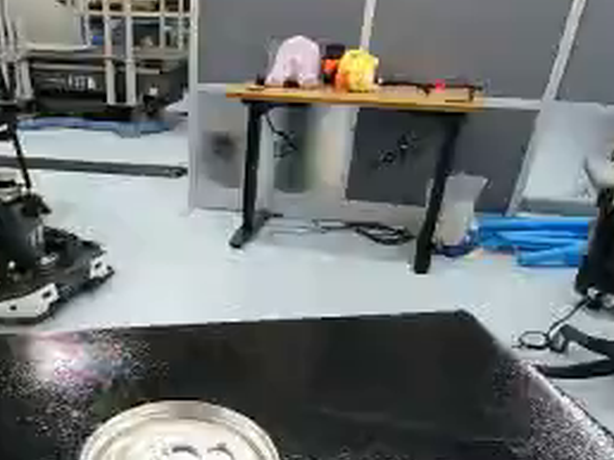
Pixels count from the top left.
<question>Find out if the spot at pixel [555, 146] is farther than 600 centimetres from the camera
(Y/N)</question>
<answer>N</answer>
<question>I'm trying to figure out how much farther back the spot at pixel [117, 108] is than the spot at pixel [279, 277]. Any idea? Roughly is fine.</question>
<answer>287 centimetres</answer>
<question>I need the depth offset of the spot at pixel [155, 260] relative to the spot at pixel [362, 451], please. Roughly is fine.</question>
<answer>237 centimetres</answer>
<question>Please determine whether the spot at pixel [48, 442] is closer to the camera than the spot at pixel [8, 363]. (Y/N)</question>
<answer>Y</answer>
